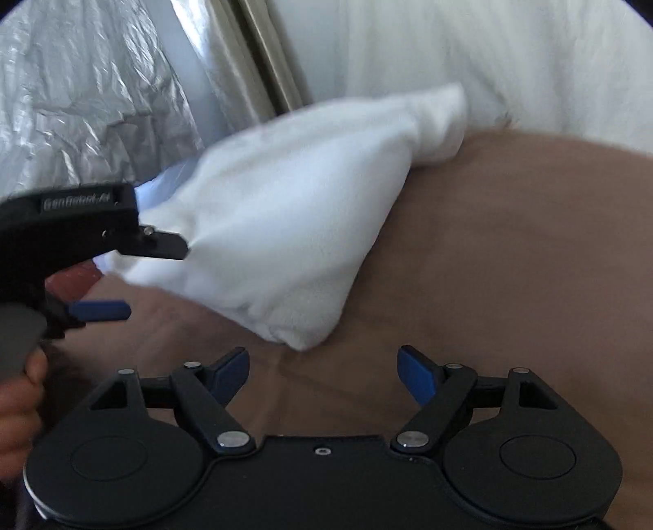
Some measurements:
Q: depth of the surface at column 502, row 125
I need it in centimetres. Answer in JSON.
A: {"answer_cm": 44.7}
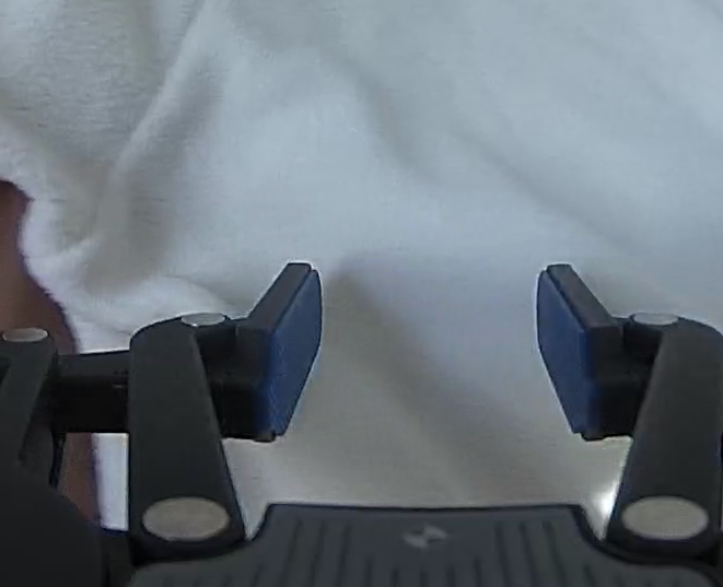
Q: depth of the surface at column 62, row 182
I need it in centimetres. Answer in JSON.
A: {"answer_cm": 15.5}
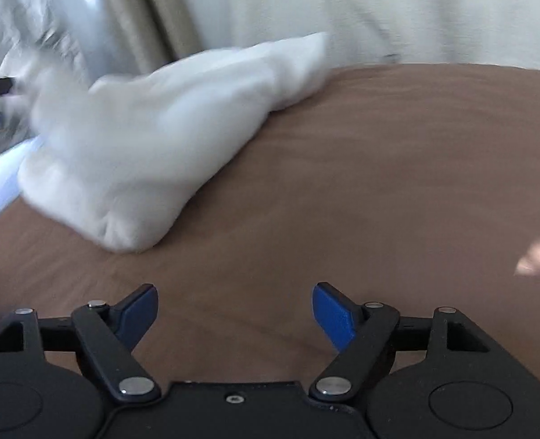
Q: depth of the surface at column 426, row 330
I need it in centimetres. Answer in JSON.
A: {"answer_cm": 8.6}
